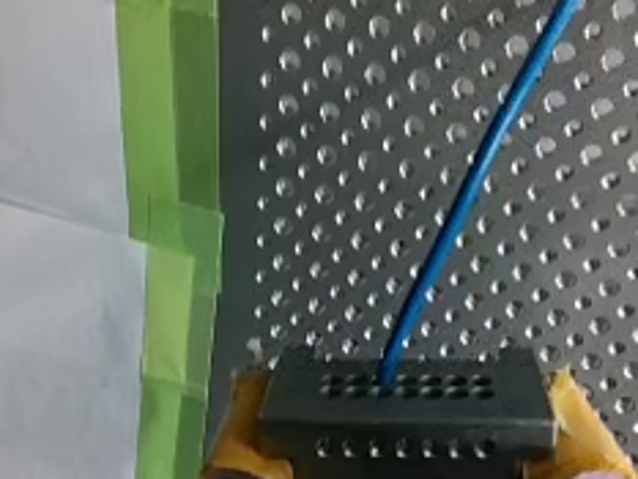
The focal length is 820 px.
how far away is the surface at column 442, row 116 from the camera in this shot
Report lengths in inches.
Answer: It's roughly 14.5 inches from the lens.
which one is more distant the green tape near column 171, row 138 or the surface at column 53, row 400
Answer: The surface at column 53, row 400 is the more distant one.
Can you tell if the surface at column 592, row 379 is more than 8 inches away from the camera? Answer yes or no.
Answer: yes
